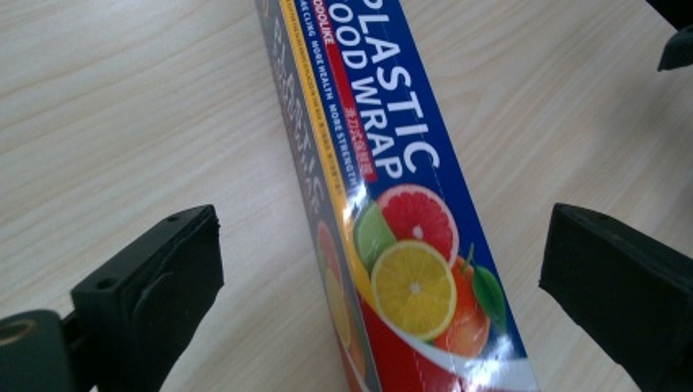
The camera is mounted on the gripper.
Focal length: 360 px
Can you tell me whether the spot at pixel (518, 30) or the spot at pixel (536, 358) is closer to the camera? spot at pixel (536, 358)
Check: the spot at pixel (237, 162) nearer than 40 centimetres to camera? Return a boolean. True
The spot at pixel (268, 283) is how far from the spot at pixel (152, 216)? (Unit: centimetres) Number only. 5.8
